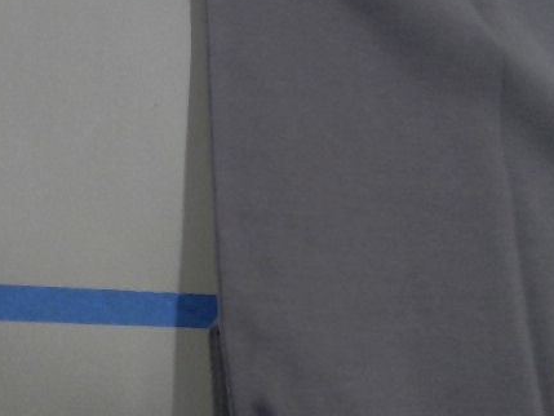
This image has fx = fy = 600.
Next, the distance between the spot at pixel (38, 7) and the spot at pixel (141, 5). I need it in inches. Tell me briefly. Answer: approx 1.3 inches
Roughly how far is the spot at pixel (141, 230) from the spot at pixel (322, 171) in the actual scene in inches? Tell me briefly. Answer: About 2.5 inches apart.
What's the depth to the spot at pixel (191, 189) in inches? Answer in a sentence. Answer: I'd estimate 7.4 inches.
